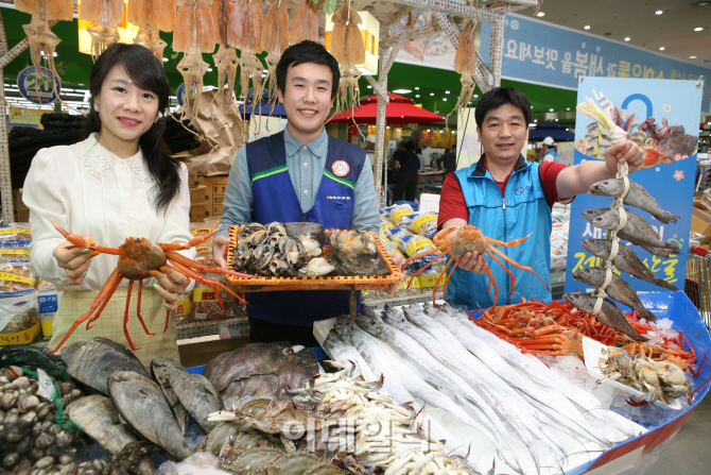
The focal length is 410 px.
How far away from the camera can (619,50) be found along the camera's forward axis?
7949mm

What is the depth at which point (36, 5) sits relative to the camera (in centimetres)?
195

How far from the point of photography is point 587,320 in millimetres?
1714

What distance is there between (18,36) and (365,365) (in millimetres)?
6883

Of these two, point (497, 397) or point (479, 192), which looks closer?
point (497, 397)

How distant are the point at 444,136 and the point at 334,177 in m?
16.3

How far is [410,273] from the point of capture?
2.97 m

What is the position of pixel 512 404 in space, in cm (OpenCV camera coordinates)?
(42, 45, 111)

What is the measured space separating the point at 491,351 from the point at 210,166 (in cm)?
322

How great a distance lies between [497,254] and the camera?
161cm

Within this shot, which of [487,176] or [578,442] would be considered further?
[487,176]

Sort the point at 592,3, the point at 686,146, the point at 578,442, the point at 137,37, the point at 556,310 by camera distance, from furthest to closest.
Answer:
the point at 592,3 > the point at 686,146 > the point at 137,37 > the point at 556,310 > the point at 578,442

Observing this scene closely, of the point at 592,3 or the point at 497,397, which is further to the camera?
the point at 592,3

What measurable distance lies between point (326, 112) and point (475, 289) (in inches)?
43.4

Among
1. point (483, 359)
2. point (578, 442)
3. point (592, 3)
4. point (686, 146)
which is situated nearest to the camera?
point (578, 442)

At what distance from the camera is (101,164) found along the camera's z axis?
4.73ft

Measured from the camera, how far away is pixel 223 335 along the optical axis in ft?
7.27

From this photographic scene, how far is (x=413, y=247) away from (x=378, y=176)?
3.91 feet

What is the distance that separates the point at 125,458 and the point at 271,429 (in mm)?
280

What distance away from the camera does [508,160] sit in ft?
6.62

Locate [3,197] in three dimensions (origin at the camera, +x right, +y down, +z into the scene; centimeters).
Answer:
(-263, -30, 309)

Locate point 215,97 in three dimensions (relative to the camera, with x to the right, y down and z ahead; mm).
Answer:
(-1278, -1282, 3779)

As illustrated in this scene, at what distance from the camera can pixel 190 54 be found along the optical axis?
2.19 meters
